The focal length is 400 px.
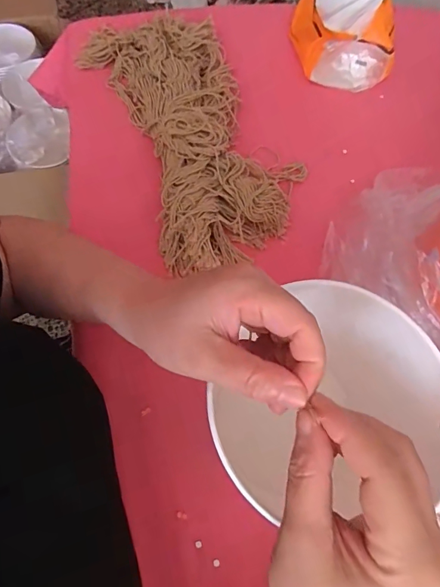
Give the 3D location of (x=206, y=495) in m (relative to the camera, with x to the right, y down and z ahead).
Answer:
(-0.013, 0.177, 0.351)

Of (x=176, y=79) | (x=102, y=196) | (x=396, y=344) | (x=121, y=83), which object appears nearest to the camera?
(x=396, y=344)

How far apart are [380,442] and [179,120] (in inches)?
15.53

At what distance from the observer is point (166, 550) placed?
33.5 cm

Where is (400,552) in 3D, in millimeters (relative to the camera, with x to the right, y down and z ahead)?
(68, 97, 156)

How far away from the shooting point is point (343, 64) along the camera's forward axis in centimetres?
54.9

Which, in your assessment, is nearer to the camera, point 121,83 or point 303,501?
point 303,501

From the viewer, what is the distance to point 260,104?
0.561 metres

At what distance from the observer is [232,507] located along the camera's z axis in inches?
13.76

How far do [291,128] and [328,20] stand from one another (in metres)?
0.146

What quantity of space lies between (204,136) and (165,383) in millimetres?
268

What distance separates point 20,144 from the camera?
79.7 cm

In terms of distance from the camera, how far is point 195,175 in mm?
417

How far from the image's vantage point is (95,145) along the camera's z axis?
681 millimetres

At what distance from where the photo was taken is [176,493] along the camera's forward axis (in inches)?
13.86

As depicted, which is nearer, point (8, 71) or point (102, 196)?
point (102, 196)

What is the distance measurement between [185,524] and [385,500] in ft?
0.769

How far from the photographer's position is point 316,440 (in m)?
0.184

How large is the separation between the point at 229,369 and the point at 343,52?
1.712 feet

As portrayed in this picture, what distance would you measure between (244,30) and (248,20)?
0.85 inches

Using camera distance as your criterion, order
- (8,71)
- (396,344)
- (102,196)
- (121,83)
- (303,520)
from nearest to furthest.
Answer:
(303,520) → (396,344) → (121,83) → (102,196) → (8,71)

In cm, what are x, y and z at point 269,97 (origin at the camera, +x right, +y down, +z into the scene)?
(7.0, -27.9, 56.3)

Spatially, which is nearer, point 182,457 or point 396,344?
point 396,344
